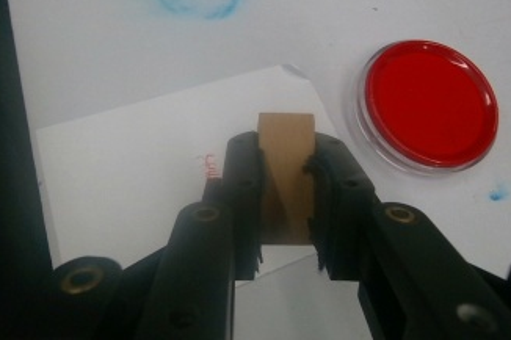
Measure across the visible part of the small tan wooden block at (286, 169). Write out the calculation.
Physical span ≈ 3.6 cm
Edges: (286, 113), (286, 243)
Apparent span = 243 - 113 = 130 px
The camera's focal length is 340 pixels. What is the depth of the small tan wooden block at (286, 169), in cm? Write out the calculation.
Distance from the camera = focal length × physical span / apparent span = 340 × 3.6 / 130 = 9.4 cm
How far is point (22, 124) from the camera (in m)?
0.169
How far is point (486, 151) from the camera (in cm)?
17.9
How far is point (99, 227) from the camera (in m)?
0.158
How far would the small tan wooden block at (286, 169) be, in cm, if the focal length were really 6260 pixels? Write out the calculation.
Distance from the camera = focal length × physical span / apparent span = 6260 × 3.6 / 130 = 173.4 cm
